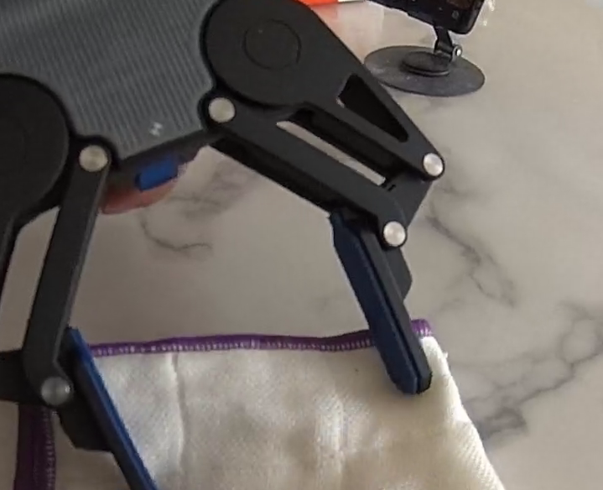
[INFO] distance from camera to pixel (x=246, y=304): 9 in
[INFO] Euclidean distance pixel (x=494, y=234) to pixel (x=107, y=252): 7 in
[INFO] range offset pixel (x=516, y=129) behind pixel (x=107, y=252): 4 in
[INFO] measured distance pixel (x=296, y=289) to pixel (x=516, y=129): 8 in
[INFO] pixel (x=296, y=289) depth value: 10 in
